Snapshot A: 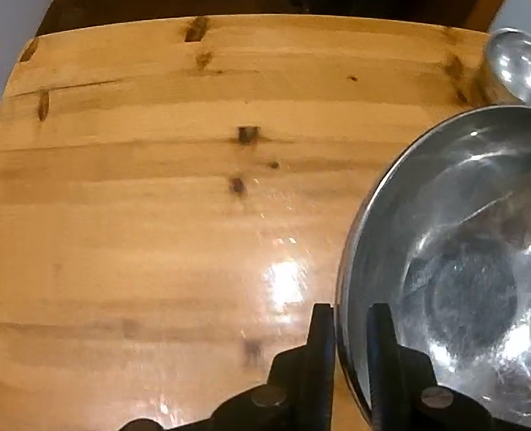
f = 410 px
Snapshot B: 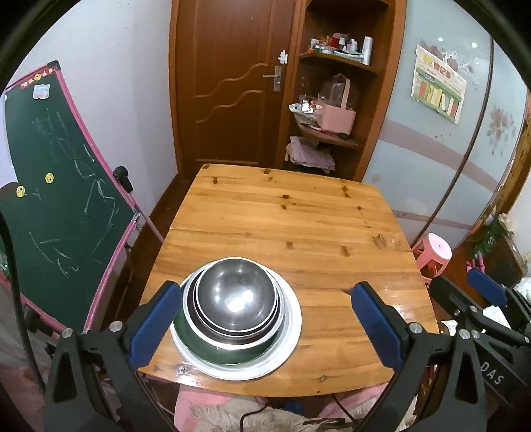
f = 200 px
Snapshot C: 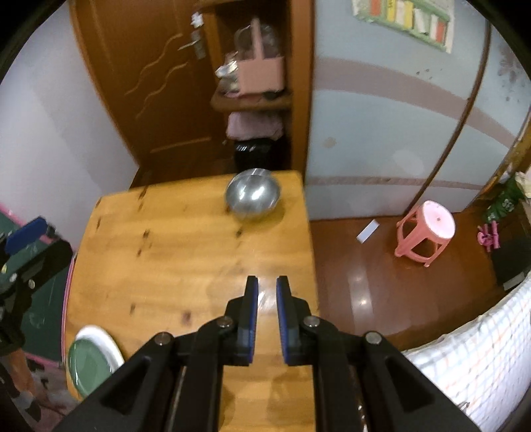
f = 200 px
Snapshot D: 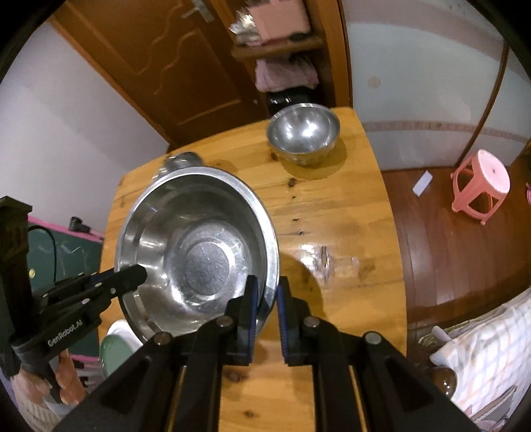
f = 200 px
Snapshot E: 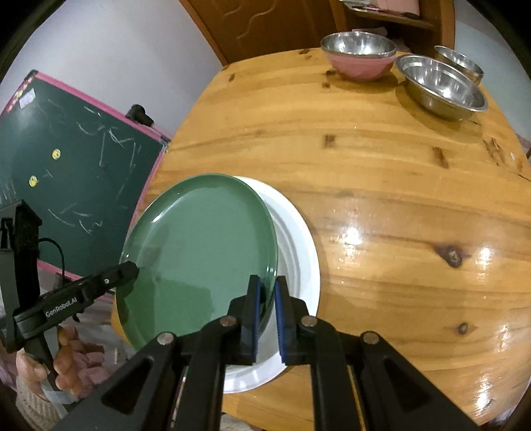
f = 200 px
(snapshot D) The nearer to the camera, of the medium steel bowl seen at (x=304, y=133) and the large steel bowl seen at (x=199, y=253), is the large steel bowl.
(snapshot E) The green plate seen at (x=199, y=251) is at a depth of 164mm.
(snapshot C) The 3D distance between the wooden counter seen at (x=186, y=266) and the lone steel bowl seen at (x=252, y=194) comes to 202mm.
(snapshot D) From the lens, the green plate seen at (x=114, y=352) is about 286mm away.
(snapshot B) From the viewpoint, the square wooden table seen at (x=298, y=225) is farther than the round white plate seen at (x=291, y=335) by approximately 210mm.
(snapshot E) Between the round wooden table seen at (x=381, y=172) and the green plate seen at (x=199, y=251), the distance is 191mm.
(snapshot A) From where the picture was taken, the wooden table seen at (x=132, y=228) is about 329mm away.
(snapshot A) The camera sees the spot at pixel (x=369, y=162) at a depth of 344mm.
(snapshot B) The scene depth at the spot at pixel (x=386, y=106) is 676mm.
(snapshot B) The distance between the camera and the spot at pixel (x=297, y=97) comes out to 1232mm.
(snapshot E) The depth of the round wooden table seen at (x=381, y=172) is 178mm.
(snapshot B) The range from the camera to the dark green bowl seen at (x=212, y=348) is 239mm.
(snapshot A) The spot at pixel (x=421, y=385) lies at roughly 78mm from the camera.
